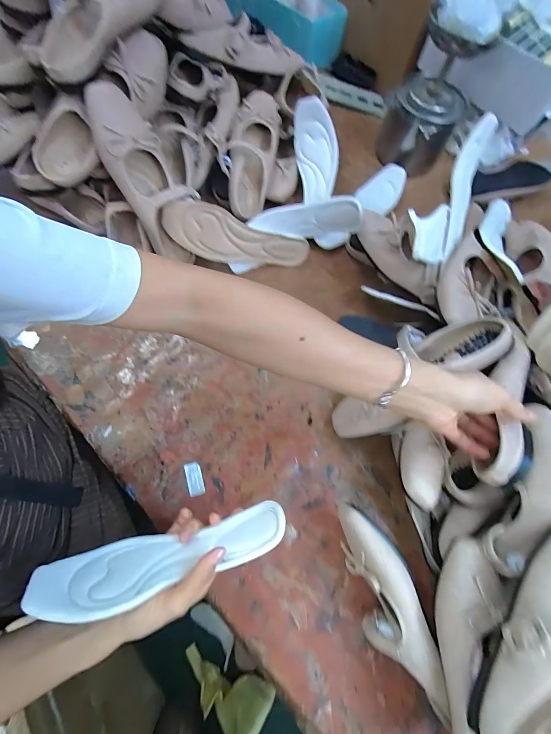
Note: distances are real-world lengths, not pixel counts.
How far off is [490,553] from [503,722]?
12.8 centimetres

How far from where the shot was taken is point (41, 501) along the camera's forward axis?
1.315 feet

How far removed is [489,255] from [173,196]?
471 millimetres

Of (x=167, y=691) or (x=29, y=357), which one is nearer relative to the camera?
(x=29, y=357)

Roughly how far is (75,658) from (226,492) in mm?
206

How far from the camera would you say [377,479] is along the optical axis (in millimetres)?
448

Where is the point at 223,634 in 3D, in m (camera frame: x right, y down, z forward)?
(-0.148, 0.759, 0.905)

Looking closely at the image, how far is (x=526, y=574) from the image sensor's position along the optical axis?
0.301 metres

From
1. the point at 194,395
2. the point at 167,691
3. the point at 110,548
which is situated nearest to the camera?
the point at 110,548

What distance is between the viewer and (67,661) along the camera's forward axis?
0.276 metres

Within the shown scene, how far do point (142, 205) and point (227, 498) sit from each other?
0.438 meters

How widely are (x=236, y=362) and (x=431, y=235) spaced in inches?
13.03

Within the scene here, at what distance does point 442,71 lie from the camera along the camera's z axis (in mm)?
553

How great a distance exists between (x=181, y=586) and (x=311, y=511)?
193 mm

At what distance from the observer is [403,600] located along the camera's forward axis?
0.329m

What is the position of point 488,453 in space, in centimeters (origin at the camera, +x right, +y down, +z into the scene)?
(22.4, 9.1, 33.7)

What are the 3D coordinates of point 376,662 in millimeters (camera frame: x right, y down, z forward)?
(122, 359, 388)

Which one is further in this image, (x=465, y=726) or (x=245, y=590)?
(x=245, y=590)

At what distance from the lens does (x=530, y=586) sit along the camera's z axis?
0.293 metres

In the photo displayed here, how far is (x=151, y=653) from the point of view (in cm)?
88.9

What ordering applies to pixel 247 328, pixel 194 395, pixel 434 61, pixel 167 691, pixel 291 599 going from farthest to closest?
pixel 167 691
pixel 434 61
pixel 194 395
pixel 291 599
pixel 247 328

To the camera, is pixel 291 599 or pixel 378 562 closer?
pixel 378 562

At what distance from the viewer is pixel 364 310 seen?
22.34 inches
